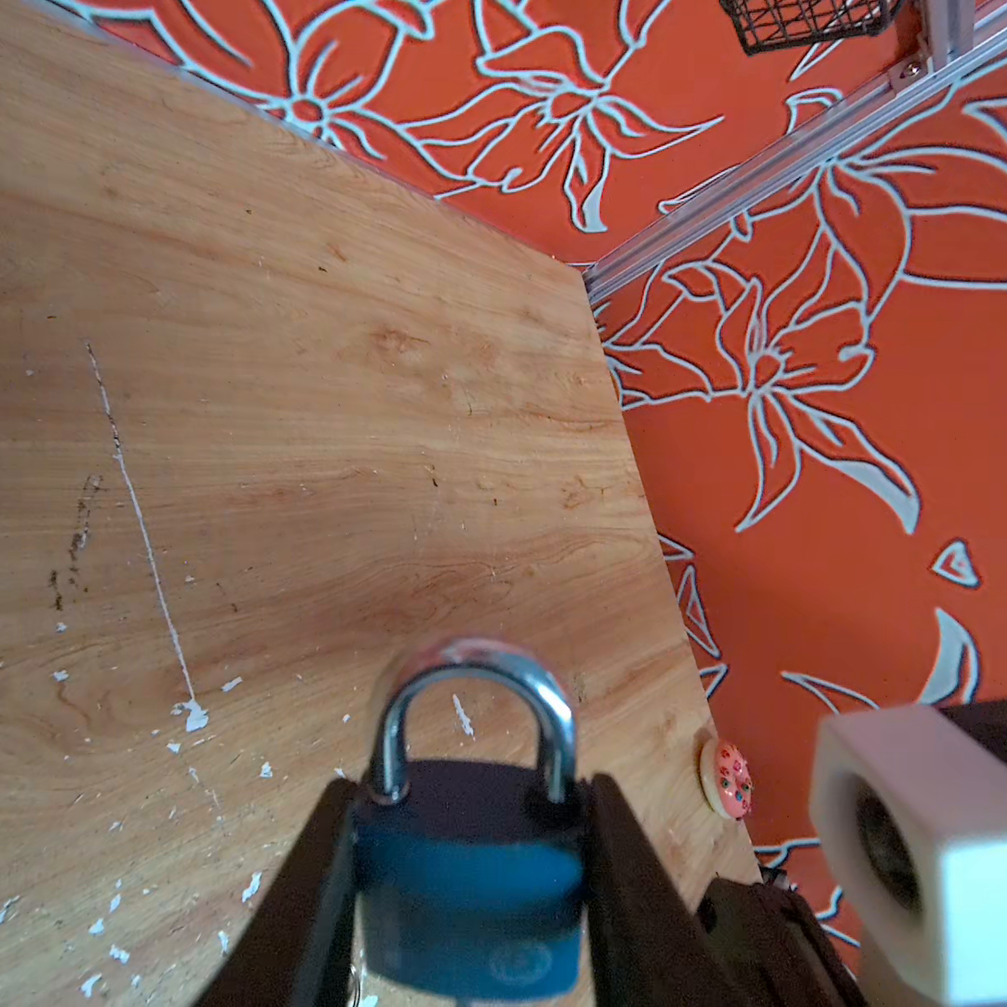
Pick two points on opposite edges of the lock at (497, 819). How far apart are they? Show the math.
Actual span: about 3.5 cm
Edge pixels: (353, 819), (584, 819)
Span in pixels = 584 - 353 = 231 px
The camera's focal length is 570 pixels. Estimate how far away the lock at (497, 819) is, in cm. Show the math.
Distance = focal length * actual span / span in pixels = 570 * 3.5 / 231 = 8.6 cm
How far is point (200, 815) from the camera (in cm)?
25.3
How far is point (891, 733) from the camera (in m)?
0.100
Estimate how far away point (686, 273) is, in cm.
72.4
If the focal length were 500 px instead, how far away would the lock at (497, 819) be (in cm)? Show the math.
Distance = focal length * actual span / span in pixels = 500 * 3.5 / 231 = 7.6 cm
